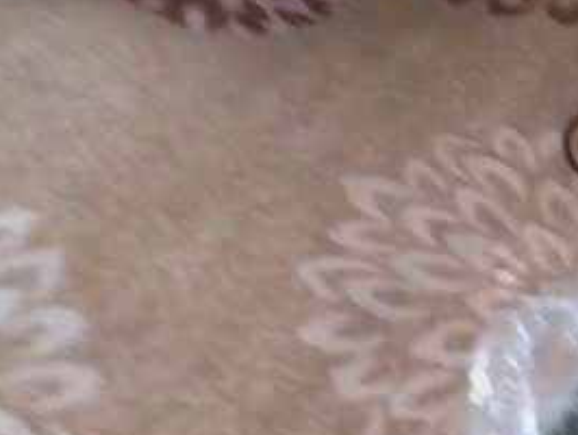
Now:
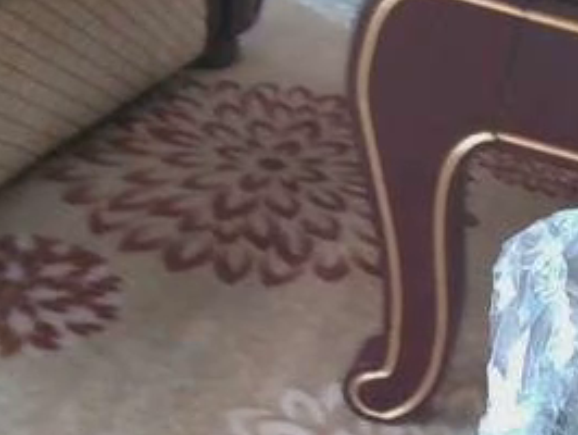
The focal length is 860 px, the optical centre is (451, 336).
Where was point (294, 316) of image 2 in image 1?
[518, 52]
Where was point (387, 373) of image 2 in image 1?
out of view
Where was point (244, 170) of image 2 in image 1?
out of view
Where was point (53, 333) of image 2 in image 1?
[262, 17]
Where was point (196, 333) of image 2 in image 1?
[411, 48]
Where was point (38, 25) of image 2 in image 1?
out of view
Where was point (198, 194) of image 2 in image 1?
out of view
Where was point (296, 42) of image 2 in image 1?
out of view
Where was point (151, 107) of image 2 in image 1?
out of view
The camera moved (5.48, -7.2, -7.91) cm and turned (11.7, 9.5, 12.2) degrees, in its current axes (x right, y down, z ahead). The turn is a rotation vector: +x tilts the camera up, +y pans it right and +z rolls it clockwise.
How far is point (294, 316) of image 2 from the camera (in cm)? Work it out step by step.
In image 1: (518, 52)
Lens distortion: small
With the camera's turn undone = (518, 52) rotated by (-11.7, -9.5, -12.2) degrees = (335, 242)
Shift in y = 242 - 316 = -74 px
Pixels from centre = 242 - 336 = -94 px
Depth = (focal length × move down - pixels from centre × move ahead) / shift = (860 × (-7.2) - (-94) × (-7.91)) / (-74) = (-6192 - 743.54) / (-74) = -6935.54 / (-74) = 93.7 cm
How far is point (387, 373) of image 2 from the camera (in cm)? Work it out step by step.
In image 1: out of view, so can't triangulate
Depth ≈ 79.5 cm
